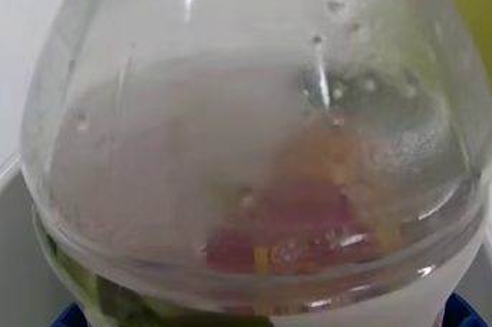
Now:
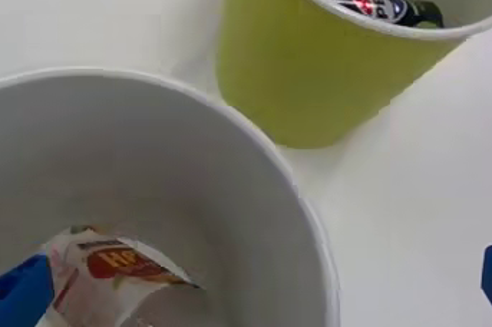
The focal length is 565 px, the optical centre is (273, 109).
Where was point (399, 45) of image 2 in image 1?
out of view
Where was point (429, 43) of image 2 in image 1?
out of view
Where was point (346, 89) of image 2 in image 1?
out of view
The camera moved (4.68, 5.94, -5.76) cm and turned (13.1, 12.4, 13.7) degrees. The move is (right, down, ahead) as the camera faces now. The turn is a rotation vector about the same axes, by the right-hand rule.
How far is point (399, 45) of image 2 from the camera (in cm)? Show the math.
In image 1: out of view, so can't triangulate
Estimated depth: about 33.0 cm
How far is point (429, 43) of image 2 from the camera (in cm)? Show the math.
In image 1: out of view, so can't triangulate
Estimated depth: about 33.0 cm
